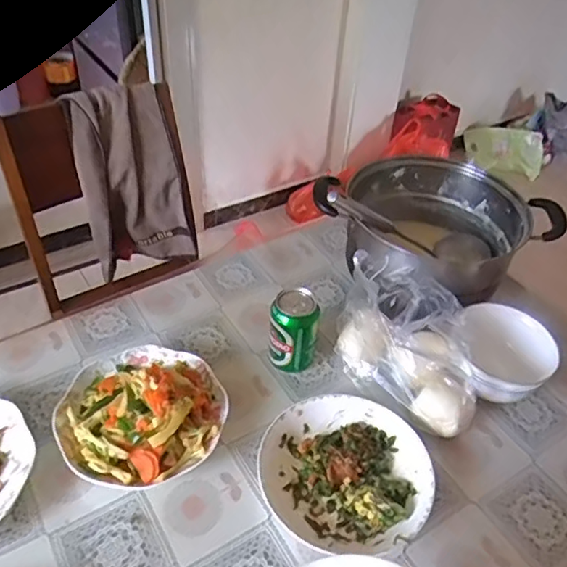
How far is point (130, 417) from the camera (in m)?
0.66
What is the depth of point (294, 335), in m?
0.75
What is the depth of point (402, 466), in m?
0.64
